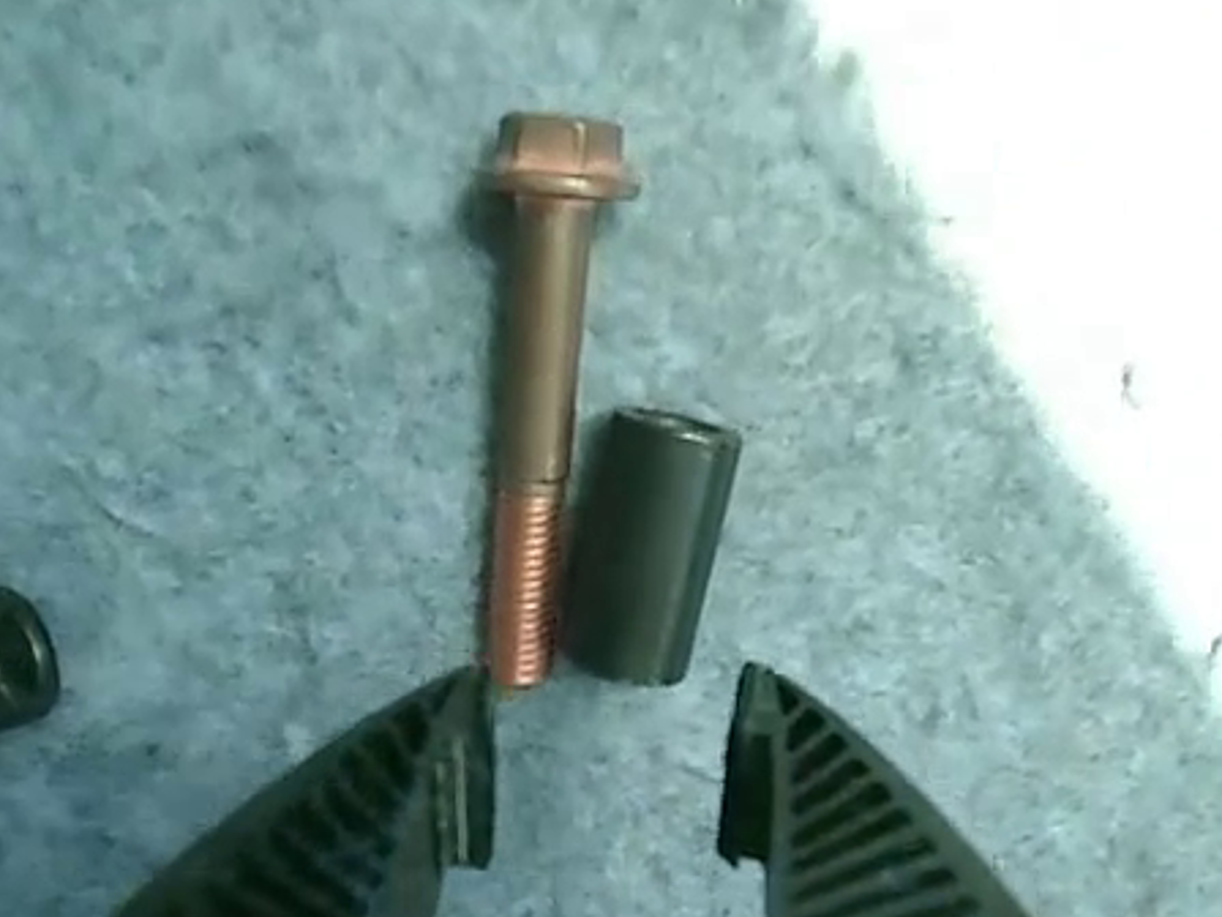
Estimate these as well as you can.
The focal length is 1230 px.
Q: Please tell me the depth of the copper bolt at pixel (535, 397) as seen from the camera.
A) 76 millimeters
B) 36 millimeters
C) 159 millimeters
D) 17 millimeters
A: C
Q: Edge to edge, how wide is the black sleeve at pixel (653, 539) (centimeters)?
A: 1.9 centimeters
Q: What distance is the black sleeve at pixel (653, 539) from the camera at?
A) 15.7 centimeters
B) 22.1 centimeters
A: A
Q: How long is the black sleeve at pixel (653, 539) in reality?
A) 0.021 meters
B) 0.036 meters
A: B
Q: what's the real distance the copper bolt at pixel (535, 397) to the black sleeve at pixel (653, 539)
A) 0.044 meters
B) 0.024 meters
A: B
